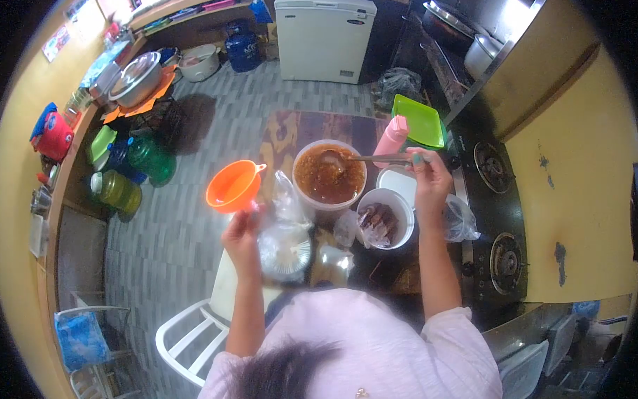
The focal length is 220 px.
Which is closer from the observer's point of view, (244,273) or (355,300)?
(244,273)

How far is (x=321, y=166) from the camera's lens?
1.585 feet

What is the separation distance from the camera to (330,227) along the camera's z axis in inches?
25.24

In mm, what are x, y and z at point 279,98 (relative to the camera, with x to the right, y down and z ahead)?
(-336, -879, 1695)

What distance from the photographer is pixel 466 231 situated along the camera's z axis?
1.747 ft

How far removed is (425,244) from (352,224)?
0.259m

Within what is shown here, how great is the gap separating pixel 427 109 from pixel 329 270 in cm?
66.2

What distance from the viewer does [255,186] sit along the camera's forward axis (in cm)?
28.5

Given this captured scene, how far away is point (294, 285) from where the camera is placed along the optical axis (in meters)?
0.574

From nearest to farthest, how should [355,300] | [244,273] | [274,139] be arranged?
[244,273] < [355,300] < [274,139]

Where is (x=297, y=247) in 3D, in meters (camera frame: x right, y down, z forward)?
(-0.063, 0.138, 0.614)

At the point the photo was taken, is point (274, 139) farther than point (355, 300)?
Yes

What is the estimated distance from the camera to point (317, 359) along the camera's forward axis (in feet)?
0.663

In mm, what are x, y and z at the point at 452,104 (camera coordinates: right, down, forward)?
(599, -437, 765)

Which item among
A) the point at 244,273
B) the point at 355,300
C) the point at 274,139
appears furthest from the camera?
the point at 274,139

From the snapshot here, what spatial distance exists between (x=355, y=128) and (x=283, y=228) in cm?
47.0

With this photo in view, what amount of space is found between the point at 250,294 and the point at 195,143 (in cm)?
157.0

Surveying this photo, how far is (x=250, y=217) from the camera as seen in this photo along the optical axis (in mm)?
326

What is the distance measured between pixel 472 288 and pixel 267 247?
0.661m

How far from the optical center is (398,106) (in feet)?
2.226

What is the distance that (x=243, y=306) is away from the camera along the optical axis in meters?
0.307

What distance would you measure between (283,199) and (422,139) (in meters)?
0.490
